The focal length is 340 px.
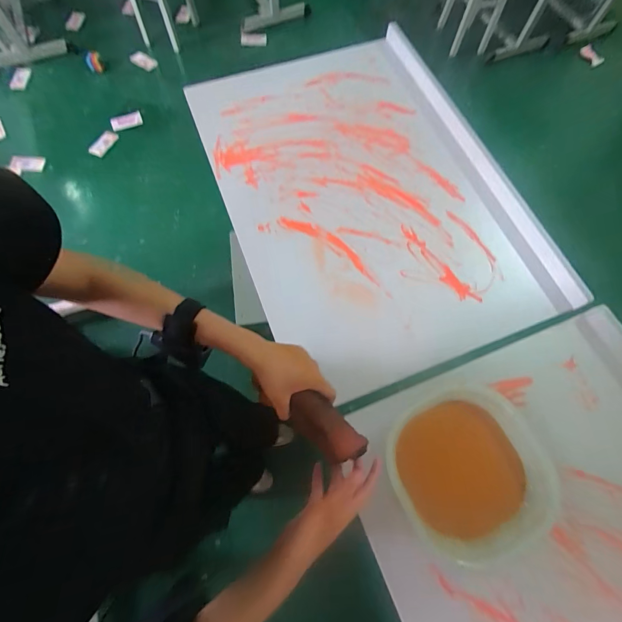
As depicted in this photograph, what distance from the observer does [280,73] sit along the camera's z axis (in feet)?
3.011

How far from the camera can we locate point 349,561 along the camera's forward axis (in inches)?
55.56

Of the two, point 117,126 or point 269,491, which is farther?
point 117,126

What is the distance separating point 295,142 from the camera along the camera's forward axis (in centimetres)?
84.8

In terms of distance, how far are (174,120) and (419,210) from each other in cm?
163.2

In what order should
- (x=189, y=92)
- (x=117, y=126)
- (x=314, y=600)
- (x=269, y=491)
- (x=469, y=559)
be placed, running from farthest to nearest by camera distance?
(x=117, y=126)
(x=314, y=600)
(x=269, y=491)
(x=189, y=92)
(x=469, y=559)

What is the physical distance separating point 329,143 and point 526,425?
74.6cm

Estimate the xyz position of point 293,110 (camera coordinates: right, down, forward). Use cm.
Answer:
(-4.7, -52.0, 88.1)

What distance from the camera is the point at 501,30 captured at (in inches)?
77.96

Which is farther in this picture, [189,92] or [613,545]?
[189,92]

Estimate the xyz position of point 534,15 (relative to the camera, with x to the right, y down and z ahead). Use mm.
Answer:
(1285, -1700, 1948)

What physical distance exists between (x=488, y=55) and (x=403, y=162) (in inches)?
75.37

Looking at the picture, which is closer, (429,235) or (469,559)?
(469,559)

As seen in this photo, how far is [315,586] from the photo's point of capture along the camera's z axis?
1.413 metres

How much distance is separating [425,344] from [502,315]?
0.583 feet

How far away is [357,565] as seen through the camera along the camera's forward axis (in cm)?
140.0

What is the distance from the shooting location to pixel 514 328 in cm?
68.5

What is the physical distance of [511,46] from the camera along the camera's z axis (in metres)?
1.986

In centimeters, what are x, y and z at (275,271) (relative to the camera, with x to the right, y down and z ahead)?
(-7.8, -8.7, 74.2)

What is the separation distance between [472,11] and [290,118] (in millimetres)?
1971

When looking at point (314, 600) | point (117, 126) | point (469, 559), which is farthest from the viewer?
point (117, 126)

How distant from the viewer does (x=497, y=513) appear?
555 mm

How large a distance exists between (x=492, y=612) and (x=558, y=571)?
125 mm
